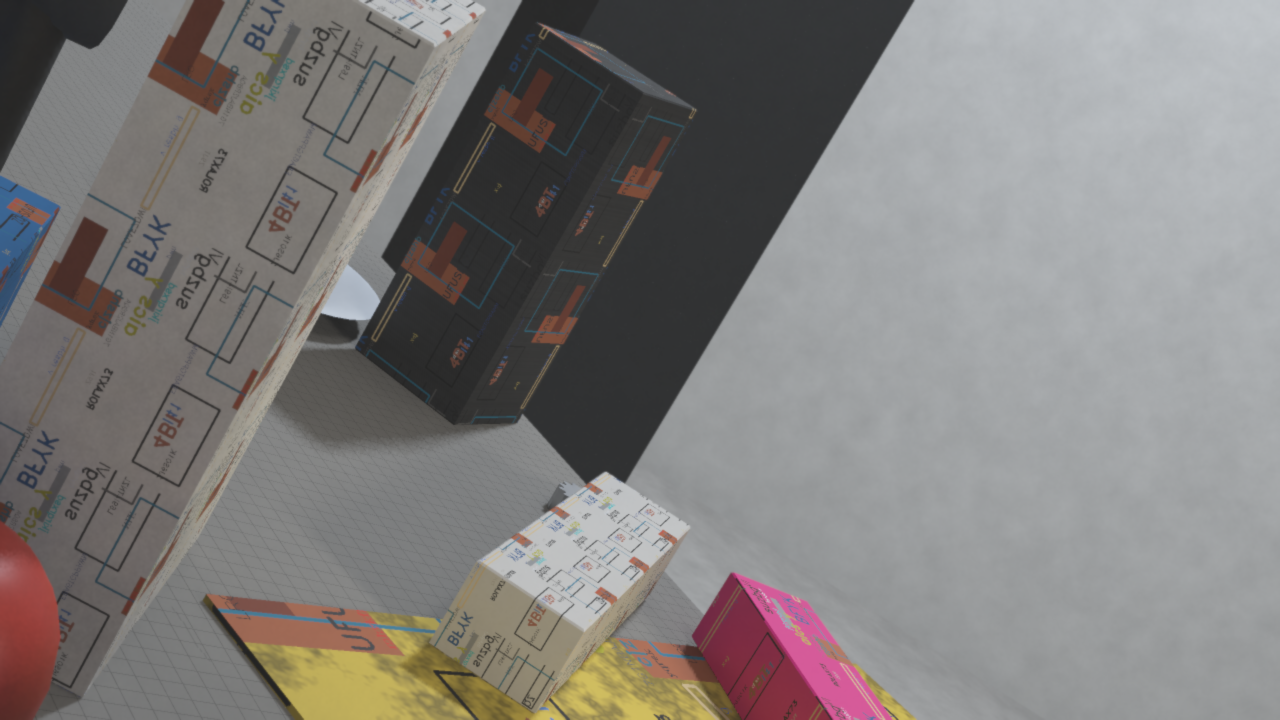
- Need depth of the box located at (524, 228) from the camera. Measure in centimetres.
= 99.4
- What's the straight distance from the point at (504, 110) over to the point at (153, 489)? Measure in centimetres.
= 46.4
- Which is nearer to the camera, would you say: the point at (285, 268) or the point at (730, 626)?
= point at (285, 268)
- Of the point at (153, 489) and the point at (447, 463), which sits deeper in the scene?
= point at (447, 463)
